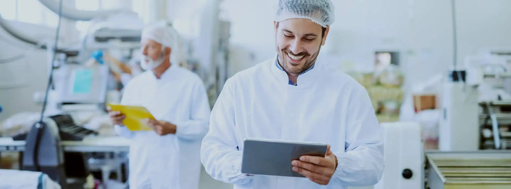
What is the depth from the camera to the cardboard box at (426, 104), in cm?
419.1
